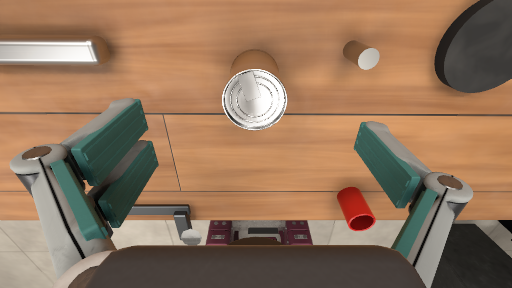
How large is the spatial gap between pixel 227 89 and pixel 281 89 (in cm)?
4.7

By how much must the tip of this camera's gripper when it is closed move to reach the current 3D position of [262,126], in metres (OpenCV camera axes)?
(0.007, -0.011, 0.083)

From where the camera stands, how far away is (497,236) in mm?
1729

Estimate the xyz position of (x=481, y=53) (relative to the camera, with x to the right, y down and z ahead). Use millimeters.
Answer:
(243, -97, 244)

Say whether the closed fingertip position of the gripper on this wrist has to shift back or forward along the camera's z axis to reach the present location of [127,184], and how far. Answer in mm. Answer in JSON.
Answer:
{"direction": "back", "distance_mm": 24}

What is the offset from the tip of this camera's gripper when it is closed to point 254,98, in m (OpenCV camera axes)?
(0.000, -0.035, 0.067)

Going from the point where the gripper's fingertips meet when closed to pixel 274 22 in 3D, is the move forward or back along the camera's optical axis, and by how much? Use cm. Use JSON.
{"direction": "forward", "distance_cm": 10.8}

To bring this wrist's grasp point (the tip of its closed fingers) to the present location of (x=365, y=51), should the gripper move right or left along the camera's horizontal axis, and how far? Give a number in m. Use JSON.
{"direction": "right", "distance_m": 0.105}

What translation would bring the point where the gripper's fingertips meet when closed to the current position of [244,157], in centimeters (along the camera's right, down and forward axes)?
(-1.6, 2.5, 20.5)

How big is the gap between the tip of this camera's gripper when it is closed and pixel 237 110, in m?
0.081

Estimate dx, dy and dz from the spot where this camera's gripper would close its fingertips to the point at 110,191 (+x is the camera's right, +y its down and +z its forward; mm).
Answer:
(-62, 26, -34)

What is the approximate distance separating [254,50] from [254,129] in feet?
0.316

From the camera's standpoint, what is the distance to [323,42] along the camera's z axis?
252mm

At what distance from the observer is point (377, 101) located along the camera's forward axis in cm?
29.1

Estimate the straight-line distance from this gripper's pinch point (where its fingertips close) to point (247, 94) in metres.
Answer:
0.075

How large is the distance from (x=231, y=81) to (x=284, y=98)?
0.160 ft

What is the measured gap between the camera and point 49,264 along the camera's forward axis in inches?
74.43

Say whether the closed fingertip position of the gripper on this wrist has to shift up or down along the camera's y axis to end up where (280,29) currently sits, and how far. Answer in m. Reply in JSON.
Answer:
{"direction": "up", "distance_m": 0.118}

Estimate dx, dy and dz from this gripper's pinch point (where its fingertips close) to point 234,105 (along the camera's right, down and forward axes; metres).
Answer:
(-0.018, -0.029, 0.072)

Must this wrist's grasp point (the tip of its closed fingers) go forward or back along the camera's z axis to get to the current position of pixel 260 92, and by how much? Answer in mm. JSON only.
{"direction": "forward", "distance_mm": 66}
